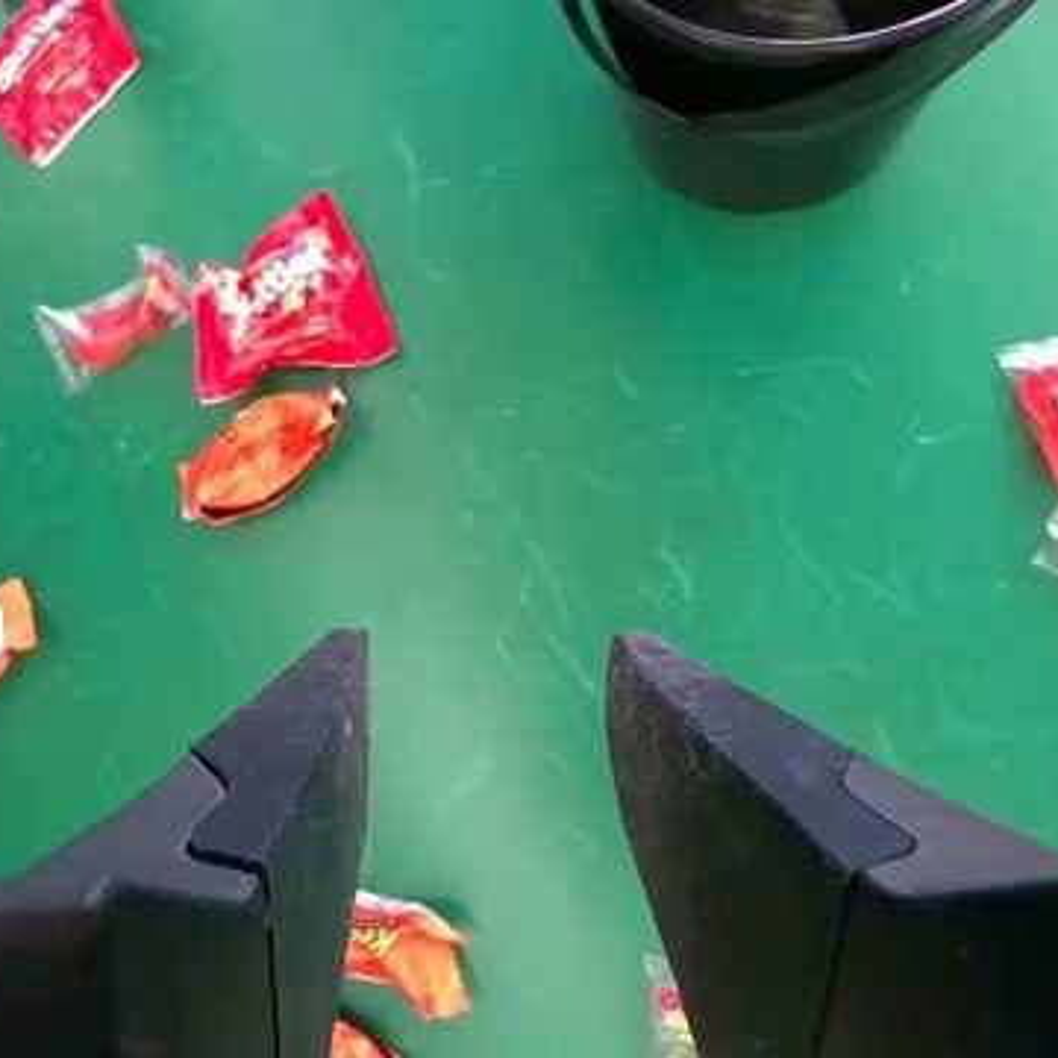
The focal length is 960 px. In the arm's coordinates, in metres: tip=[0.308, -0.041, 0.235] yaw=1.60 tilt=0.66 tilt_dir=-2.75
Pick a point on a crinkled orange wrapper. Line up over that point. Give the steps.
Crinkled orange wrapper: at (404, 941)
Where the gripper would land: (638, 746)
Error right in the image ≈ -0.078 m
Error up in the image ≈ -0.064 m
Image right, in the arm's axes = (cos(yaw), sin(yaw)) = (cos(1.60), sin(1.60)) = (-0.029, 1.000)
Image up, in the arm's axes = (-sin(yaw), cos(yaw)) = (-1.000, -0.029)
Move = error right × image right + error up × image up = -0.078 × (-0.029, 1.000) + (-0.064) × (-1.000, -0.029) = (0.066, -0.076) m
Target = tip + move = (0.308, -0.041) + (0.066, -0.076) = (0.374, -0.117) m
Distance to move = √(0.066² + (-0.076)²) = 0.101 m
Lined up to begin with (within 0.02 m)? 0.101 ≥ 0.02, so no
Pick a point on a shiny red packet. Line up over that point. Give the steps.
Shiny red packet: at (286, 310)
Where the gripper would land: (638, 746)
Error right in the image ≈ -0.126 m
Error up in the image ≈ 0.168 m
Image right, in the arm's axes = (cos(yaw), sin(yaw)) = (cos(1.60), sin(1.60)) = (-0.029, 1.000)
Image up, in the arm's axes = (-sin(yaw), cos(yaw)) = (-1.000, -0.029)
Move = error right × image right + error up × image up = -0.126 × (-0.029, 1.000) + 0.168 × (-1.000, -0.029) = (-0.164, -0.131) m
Target = tip + move = (0.308, -0.041) + (-0.164, -0.131) = (0.144, -0.172) m
Distance to move = √((-0.164)² + (-0.131)²) = 0.210 m
Lined up to begin with (within 0.02 m)? 0.210 ≥ 0.02, so no
